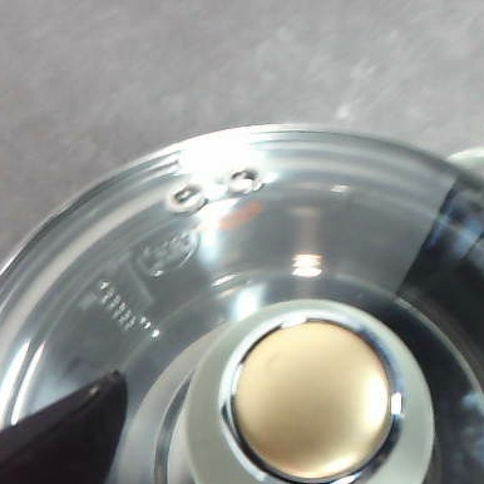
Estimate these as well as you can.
<question>Does the knob located at (x=310, y=403) measure less than 82 millimetres from side to side?</question>
<answer>Yes</answer>
